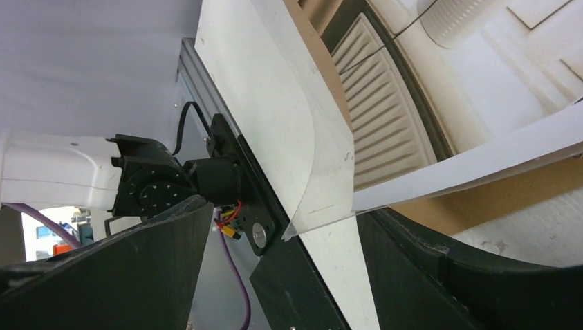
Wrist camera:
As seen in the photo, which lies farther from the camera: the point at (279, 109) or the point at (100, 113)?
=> point at (100, 113)
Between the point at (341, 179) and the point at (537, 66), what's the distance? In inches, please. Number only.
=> 5.7
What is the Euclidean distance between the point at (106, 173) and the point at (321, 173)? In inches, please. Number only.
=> 7.8
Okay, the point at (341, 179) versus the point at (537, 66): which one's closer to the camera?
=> point at (537, 66)
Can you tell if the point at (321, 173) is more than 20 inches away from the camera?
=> nope
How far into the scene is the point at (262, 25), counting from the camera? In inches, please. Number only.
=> 12.6
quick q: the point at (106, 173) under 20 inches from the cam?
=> yep
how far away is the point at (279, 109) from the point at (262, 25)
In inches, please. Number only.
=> 3.7
